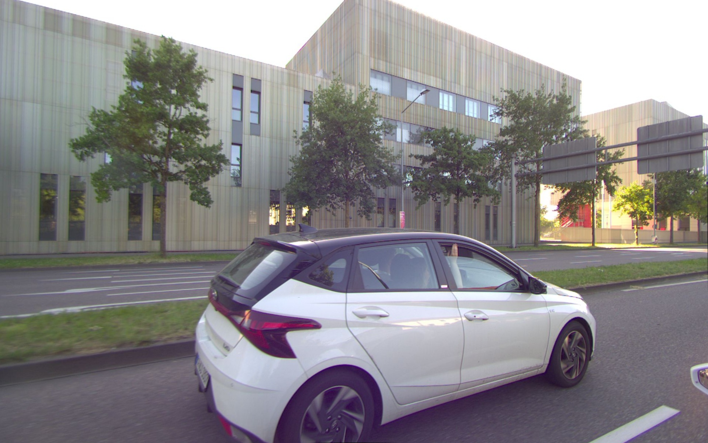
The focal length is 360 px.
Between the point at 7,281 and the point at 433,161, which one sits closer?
the point at 7,281

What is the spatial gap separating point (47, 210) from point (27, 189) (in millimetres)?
1390

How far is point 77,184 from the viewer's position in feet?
69.9

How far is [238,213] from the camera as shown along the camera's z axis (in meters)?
26.1

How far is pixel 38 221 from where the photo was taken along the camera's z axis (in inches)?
801

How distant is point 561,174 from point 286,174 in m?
21.4

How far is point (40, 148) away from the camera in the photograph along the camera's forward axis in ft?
67.1

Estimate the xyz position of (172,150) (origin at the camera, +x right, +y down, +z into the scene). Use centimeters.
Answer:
(-1005, -385, 1978)

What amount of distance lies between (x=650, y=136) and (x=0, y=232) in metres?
38.6

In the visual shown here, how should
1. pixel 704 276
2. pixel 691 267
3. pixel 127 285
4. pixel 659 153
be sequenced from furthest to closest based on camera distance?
pixel 659 153 → pixel 691 267 → pixel 704 276 → pixel 127 285

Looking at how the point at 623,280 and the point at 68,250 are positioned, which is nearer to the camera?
the point at 623,280

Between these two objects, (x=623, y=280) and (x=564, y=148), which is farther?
(x=564, y=148)

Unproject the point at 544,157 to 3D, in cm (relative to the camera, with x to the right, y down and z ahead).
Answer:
(1521, -518, 2949)

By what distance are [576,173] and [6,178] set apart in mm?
36365

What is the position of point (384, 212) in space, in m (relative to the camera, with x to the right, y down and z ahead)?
(2.46, -1.03, 32.88)

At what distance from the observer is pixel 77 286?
8.74m

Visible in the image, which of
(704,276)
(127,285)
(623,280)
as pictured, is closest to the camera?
(127,285)

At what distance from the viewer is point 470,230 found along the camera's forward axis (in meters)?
38.8

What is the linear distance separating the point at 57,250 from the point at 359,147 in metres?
18.1

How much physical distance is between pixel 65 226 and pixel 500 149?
107ft

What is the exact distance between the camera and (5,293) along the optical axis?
25.1 ft

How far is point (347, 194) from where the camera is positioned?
22.9 m

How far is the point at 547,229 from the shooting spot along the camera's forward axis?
1813 inches
